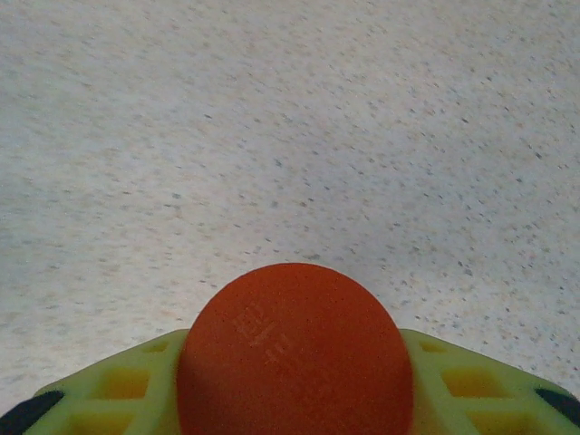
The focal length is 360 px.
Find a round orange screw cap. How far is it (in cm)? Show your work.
Position in the image: (293, 351)
Endpoints: (183, 349), (405, 349)
Apparent size = 405 − 183 = 222 px
True size ≈ 4.9 cm
Depth = focal length × true size / apparent size = 360 × 4.9 / 222 = 7.9 cm
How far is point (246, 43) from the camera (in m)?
0.302
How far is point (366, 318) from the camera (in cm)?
7.8
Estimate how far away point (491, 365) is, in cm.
7.2
